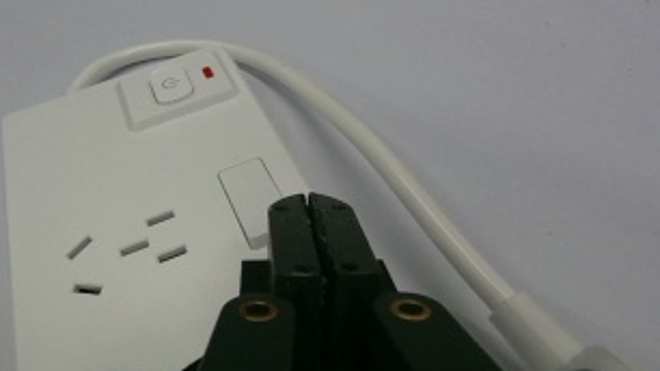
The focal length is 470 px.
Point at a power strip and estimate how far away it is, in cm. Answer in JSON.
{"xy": [147, 165], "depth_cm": 14.3}
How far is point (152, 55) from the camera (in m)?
0.214
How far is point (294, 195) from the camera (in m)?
0.125
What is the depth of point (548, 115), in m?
0.171
